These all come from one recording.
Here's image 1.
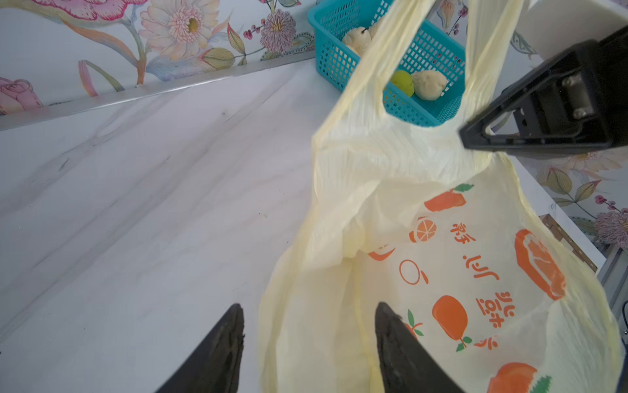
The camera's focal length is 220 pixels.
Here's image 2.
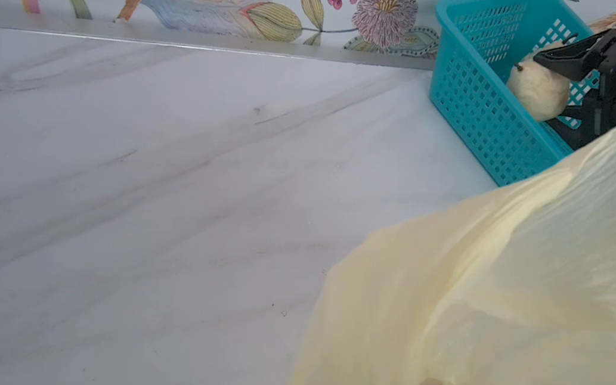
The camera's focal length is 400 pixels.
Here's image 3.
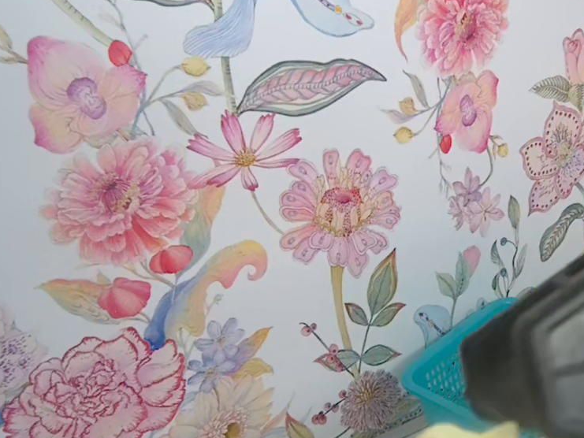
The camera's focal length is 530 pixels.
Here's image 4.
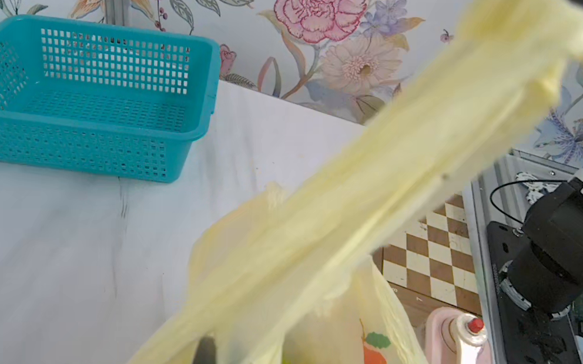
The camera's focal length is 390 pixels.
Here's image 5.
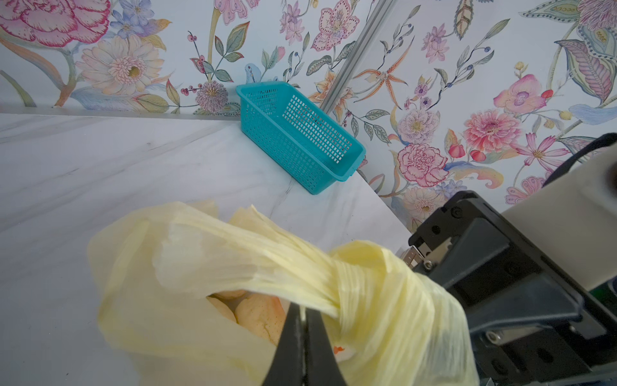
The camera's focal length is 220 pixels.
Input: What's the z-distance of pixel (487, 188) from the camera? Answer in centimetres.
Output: 61.3
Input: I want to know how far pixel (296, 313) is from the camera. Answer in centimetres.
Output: 8.2
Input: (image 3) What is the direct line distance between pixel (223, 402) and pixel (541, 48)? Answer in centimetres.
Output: 56.8
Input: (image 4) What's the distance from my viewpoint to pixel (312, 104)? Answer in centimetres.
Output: 80.6
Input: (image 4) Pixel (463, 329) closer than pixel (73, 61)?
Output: Yes
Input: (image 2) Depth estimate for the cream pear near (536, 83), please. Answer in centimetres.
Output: 39.5
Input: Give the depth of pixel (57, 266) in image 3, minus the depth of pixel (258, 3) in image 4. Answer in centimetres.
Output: -16.7
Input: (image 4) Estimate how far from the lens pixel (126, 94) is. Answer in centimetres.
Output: 63.2
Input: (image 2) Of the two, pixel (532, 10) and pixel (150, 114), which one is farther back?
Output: pixel (532, 10)
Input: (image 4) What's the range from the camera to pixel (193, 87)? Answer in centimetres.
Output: 64.3
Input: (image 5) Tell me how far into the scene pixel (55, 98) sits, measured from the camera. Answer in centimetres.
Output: 39.1
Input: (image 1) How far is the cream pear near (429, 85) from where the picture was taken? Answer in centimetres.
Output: 49.3
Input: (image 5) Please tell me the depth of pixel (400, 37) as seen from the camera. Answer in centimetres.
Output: 69.9
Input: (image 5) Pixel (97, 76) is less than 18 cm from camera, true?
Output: No
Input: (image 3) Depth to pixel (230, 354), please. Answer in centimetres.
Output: 61.7
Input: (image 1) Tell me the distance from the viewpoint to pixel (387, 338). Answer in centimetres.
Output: 7.4
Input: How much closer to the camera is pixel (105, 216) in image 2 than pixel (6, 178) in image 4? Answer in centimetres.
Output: 12.4
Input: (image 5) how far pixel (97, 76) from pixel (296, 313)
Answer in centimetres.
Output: 56.3
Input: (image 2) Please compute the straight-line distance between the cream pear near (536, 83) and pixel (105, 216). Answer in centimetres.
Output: 41.1
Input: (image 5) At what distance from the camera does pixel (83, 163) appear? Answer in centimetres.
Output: 34.3
